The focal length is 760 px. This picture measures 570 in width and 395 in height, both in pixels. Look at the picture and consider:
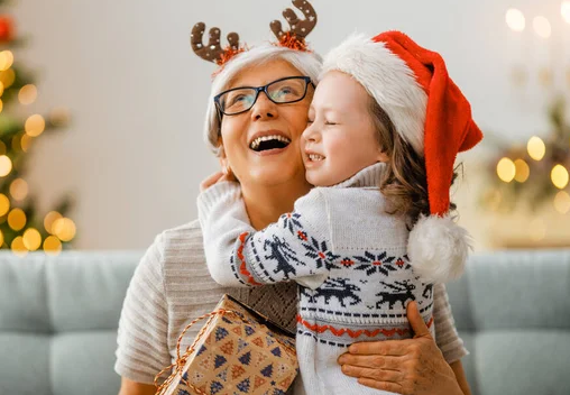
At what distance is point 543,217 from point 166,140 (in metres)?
2.27

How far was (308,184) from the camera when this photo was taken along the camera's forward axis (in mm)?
1672

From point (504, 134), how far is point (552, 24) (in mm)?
766

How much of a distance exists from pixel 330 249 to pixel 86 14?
3.81 m

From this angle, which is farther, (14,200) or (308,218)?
(14,200)

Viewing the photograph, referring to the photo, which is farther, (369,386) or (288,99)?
(288,99)

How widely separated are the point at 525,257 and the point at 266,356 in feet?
3.24

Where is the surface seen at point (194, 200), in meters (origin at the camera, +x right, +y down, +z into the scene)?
(-0.55, 0.02, 4.62)

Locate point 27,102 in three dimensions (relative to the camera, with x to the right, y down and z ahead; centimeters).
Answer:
(-154, -57, 456)

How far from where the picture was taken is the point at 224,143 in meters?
1.65

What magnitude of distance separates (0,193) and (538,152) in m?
2.90

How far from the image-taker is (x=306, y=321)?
4.43 feet

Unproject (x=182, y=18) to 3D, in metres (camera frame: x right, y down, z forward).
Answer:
(-0.63, -1.10, 4.71)

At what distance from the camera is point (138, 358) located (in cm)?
160

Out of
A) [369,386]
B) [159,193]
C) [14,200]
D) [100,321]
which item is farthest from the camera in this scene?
[159,193]

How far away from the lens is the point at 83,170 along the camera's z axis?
4.67 meters

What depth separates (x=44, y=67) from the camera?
464cm

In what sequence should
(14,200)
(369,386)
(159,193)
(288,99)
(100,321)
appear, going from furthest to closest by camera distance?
(159,193) > (14,200) > (100,321) > (288,99) > (369,386)

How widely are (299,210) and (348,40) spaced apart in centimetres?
39

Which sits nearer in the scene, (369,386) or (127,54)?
(369,386)

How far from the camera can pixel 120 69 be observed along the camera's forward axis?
15.4 ft

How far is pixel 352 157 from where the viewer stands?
4.65 ft

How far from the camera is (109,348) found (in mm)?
1963
